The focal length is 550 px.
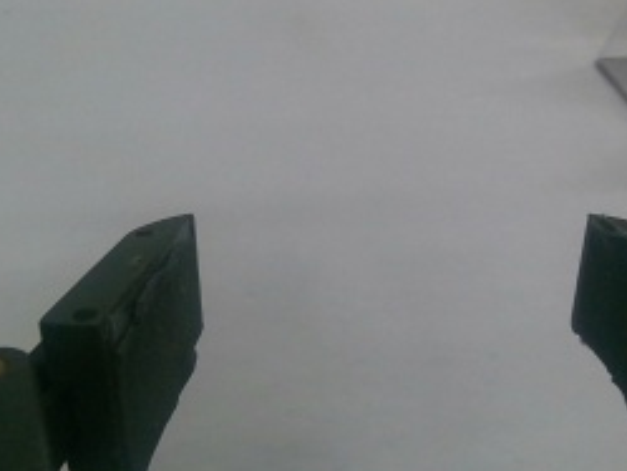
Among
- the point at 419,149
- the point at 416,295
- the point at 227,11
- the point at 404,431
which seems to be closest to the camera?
the point at 404,431

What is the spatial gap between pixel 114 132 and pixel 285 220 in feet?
0.231

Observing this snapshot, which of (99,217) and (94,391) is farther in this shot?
(99,217)

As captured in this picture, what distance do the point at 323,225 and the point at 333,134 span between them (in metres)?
0.045

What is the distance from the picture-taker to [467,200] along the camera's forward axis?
7.76 inches

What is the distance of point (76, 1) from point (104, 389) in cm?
22.6

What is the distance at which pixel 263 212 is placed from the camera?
0.595 feet

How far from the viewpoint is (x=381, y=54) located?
0.815 ft

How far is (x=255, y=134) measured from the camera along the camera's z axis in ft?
0.669

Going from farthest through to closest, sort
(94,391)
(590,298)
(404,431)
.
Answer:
(404,431)
(590,298)
(94,391)

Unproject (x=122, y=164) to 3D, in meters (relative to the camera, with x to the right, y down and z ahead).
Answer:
(-0.064, -0.024, 0.187)

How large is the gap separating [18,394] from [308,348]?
3.87 inches

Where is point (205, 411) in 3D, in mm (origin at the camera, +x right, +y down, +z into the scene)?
(-27, 45, 139)

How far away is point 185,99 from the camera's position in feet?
0.693

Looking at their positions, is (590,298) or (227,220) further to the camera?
(227,220)

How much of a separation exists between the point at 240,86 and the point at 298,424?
0.137 metres

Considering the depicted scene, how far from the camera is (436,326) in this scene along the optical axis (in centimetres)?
16.3

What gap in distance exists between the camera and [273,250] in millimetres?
172

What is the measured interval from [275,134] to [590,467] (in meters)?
0.147

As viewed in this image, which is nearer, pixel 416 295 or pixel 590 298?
pixel 590 298

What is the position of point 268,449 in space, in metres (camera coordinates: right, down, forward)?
(-0.011, 0.053, 0.135)

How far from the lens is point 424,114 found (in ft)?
0.738

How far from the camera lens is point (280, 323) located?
0.157 m
